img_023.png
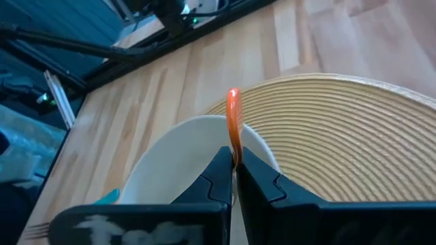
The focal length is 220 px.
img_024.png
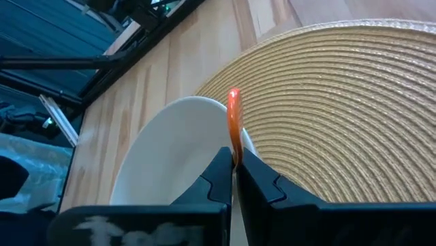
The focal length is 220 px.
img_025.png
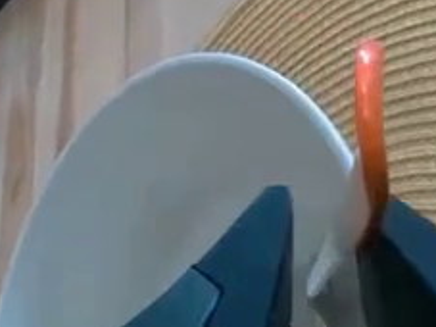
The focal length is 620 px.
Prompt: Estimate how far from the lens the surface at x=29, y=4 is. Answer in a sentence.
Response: Judging by eye, the surface at x=29, y=4 is 48.5 cm from the camera.

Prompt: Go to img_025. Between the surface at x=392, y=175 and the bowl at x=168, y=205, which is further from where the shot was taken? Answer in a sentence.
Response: Of the pair the bowl at x=168, y=205 and the surface at x=392, y=175, the one farther out is the bowl at x=168, y=205.

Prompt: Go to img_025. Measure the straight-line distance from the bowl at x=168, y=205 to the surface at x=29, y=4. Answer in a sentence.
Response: The bowl at x=168, y=205 and the surface at x=29, y=4 sit about 30.6 cm from each other.

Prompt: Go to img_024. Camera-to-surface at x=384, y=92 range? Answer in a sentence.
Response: The z-distance from the camera to the surface at x=384, y=92 is 14.7 cm.

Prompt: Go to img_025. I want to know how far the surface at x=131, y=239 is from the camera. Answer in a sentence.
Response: The distance between the lens and the surface at x=131, y=239 is 24.6 cm.

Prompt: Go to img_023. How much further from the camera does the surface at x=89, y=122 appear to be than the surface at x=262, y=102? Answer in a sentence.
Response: Relative to the surface at x=262, y=102, the surface at x=89, y=122 is further back by 25.6 cm.

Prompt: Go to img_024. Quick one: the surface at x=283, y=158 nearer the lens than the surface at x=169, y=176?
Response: Yes

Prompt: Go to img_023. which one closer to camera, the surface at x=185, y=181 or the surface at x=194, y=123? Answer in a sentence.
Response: In the comparison between the surface at x=185, y=181 and the surface at x=194, y=123, the closer to the camera is the surface at x=194, y=123.

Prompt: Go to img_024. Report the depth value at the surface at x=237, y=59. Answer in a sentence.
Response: The surface at x=237, y=59 lies at roughly 25.7 cm from the camera.

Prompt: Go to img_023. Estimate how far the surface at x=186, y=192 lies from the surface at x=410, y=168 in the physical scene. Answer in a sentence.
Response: The distance from the surface at x=410, y=168 to the surface at x=186, y=192 is 18.2 cm.

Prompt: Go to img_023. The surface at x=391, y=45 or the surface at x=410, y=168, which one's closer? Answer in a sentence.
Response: For the surface at x=410, y=168 versus the surface at x=391, y=45, closer to the camera is the surface at x=410, y=168.

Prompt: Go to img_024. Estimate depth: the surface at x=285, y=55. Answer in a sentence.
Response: In camera coordinates, the surface at x=285, y=55 has a depth of 21.3 cm.

